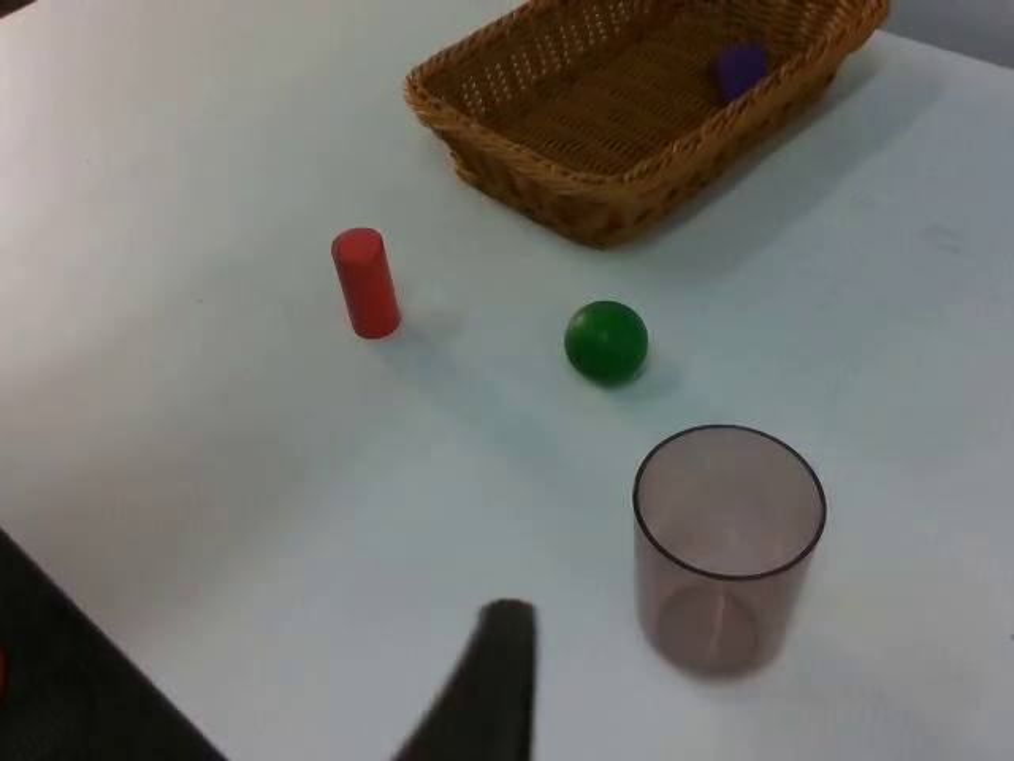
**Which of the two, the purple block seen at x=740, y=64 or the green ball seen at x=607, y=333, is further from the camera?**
purple block

